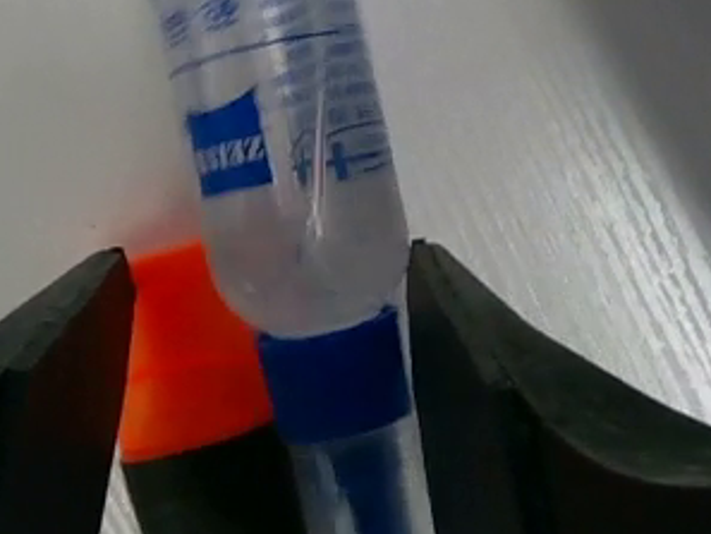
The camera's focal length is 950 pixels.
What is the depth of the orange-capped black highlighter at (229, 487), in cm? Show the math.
True span: about 2.5 cm
Edges: (138, 512), (291, 471)
Apparent span = sqrt((291 - 138)^2 + (512 - 471)^2) = 158 px
Distance = focal length * true span / apparent span = 950 * 2.5 / 158 = 15.0 cm
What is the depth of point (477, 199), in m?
0.162
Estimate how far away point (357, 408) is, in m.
0.140
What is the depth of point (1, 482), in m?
0.083
